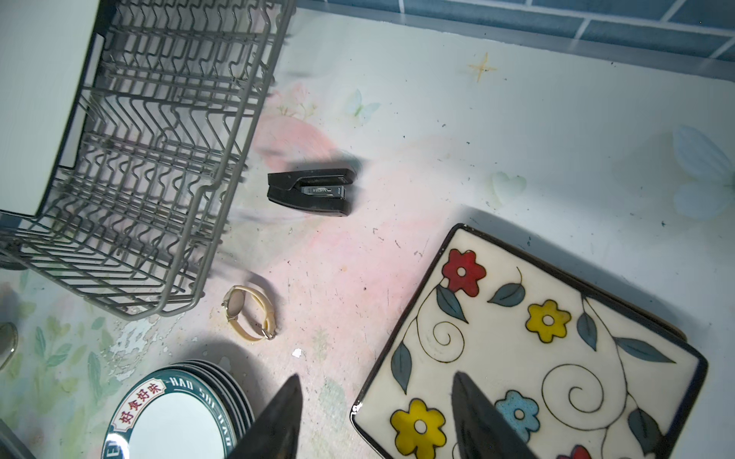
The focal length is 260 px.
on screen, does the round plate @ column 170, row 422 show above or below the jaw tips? below
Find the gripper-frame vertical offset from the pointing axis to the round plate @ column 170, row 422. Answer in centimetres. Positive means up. -21.9
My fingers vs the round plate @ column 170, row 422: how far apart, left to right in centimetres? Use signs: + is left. 23.0
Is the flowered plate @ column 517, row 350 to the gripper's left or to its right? right
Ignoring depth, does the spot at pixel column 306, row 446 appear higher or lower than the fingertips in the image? lower
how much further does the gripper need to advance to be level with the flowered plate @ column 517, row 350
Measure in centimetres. 10.2
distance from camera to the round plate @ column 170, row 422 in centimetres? 29.4
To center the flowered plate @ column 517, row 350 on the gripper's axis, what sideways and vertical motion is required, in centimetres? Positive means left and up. [-12.8, -9.7]
